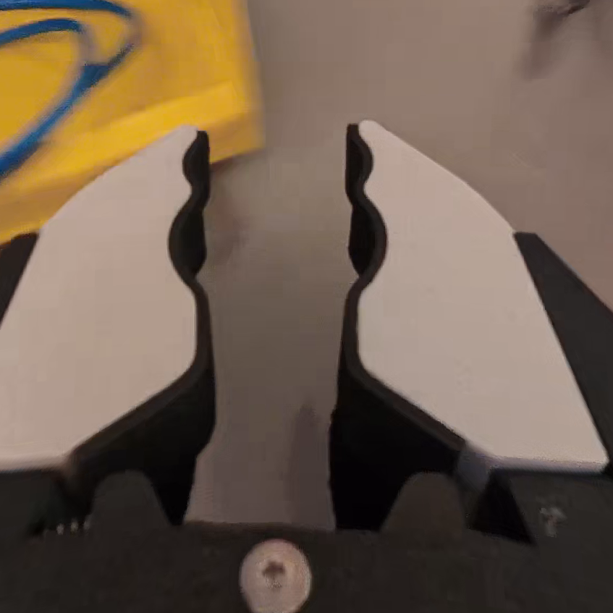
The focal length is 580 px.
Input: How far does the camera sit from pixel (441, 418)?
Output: 7.1 centimetres
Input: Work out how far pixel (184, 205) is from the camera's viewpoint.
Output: 9.7 centimetres
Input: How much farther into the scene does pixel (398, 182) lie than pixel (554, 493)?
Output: 3.7 centimetres
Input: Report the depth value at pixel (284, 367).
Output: 21.9 centimetres
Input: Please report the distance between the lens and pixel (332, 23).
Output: 26.3 centimetres
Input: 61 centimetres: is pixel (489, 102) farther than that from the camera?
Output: no
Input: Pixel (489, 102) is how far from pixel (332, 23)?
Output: 8.5 centimetres
